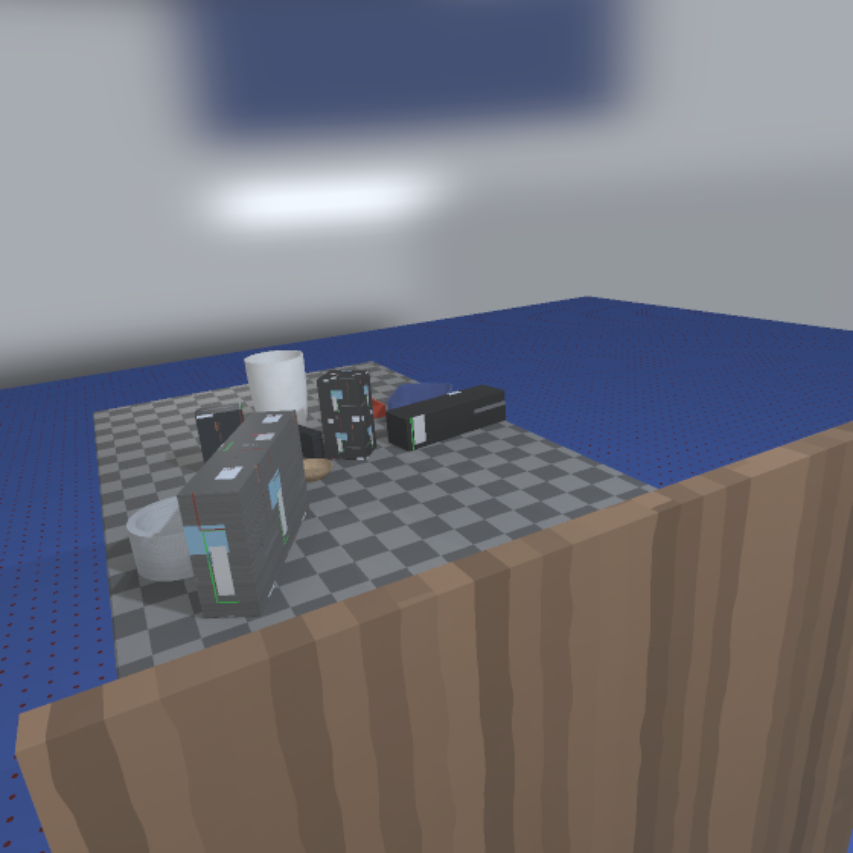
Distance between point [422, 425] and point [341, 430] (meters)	0.11
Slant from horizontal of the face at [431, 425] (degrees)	90
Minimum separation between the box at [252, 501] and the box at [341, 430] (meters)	0.14
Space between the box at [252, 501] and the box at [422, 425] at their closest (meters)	0.19
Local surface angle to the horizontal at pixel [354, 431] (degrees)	90
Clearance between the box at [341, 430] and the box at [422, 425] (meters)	0.02
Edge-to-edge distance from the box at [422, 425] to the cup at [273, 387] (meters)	0.14
